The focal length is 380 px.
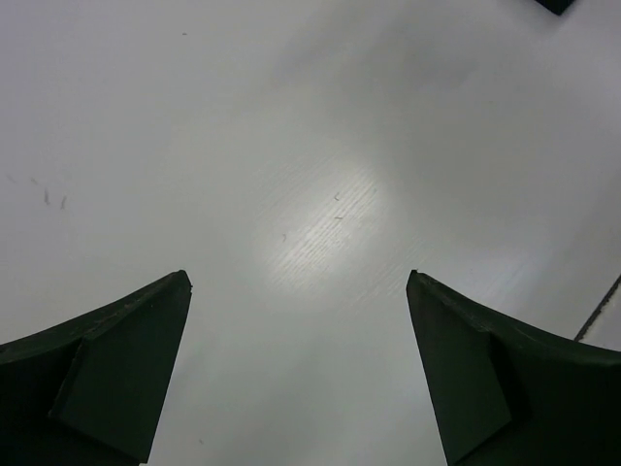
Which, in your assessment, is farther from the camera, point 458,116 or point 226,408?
point 458,116

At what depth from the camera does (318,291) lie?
379 millimetres

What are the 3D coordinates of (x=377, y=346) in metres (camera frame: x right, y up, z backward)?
(0.063, -0.111, -0.374)

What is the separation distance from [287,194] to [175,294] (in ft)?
0.89

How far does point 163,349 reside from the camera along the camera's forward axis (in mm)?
125

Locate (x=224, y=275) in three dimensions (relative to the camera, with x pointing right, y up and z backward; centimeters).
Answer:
(-8.8, -4.1, -37.2)

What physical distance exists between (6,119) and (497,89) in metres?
0.54

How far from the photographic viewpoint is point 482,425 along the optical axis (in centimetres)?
8.6

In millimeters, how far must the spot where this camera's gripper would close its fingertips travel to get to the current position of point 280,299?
230

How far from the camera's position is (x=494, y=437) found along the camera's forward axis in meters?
0.08

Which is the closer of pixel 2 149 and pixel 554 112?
pixel 2 149

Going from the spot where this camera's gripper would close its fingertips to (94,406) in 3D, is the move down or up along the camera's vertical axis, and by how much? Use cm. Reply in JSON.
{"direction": "down", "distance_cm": 2.1}

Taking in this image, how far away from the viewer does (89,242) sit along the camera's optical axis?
0.36 meters

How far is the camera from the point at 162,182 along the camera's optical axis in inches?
15.16

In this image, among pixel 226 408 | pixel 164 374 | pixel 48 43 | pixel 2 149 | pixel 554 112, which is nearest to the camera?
pixel 164 374

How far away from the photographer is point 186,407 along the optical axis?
1.125ft

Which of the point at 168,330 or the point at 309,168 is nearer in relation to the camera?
the point at 168,330

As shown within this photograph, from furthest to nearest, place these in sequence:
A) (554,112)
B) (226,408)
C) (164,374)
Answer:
1. (554,112)
2. (226,408)
3. (164,374)

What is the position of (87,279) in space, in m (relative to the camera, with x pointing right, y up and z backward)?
(-0.214, -0.043, -0.357)

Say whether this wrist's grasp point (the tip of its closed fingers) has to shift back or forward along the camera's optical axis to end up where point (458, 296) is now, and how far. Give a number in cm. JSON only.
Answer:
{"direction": "back", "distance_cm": 3.6}

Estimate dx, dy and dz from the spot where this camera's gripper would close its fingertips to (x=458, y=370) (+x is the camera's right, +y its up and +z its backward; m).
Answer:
(0.045, -0.017, 0.050)

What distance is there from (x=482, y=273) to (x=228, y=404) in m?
0.29

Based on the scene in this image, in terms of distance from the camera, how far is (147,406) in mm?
113

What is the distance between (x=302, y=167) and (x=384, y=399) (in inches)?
9.73

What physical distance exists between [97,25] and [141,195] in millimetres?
205

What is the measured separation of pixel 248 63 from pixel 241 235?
0.20 meters

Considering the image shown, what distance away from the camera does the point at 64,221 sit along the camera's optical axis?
366 mm
